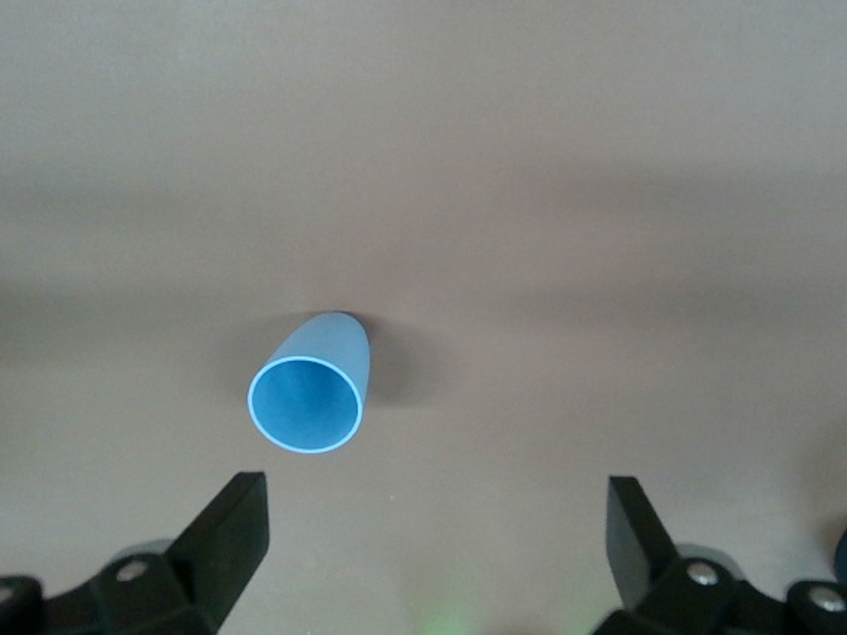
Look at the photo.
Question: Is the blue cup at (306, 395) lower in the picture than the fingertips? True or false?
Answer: false

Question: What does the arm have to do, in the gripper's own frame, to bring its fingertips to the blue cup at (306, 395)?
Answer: 12.6 cm left / 6.8 cm down / 29.4 cm forward

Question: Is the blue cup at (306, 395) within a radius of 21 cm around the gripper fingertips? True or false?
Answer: false

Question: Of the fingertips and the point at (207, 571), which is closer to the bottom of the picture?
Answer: the point at (207, 571)

